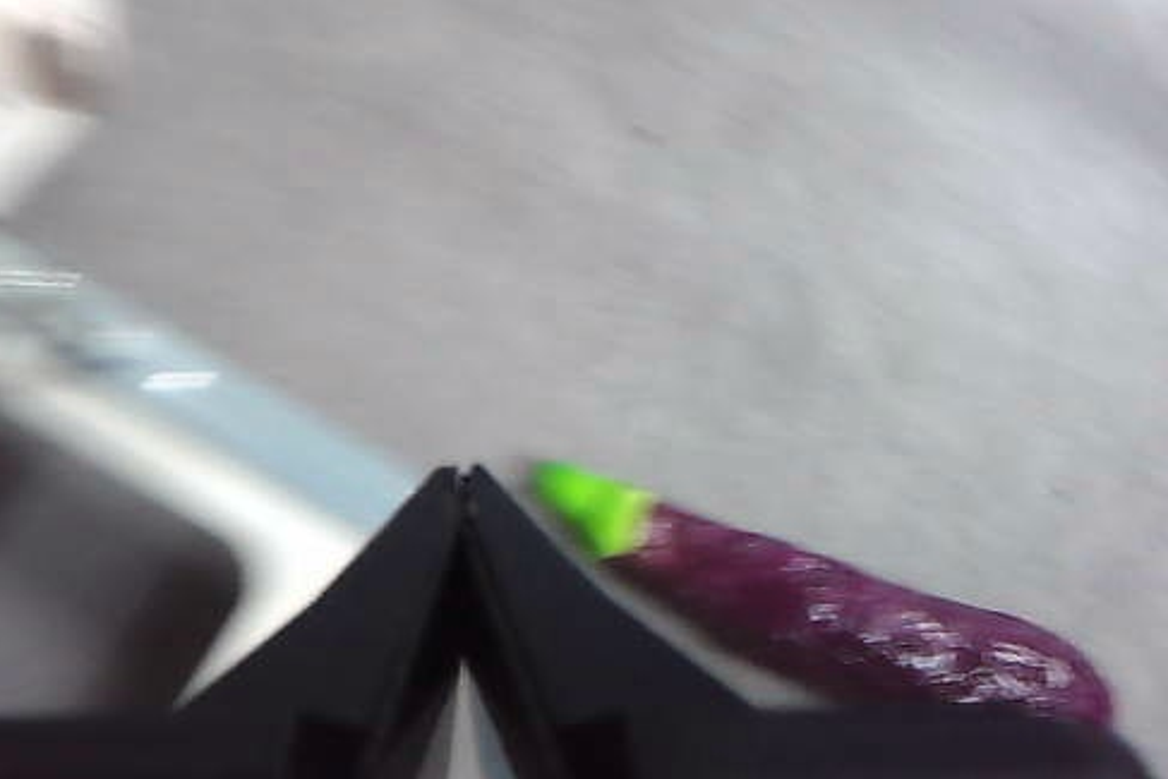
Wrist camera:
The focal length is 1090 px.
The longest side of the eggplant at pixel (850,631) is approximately 15.5 centimeters.
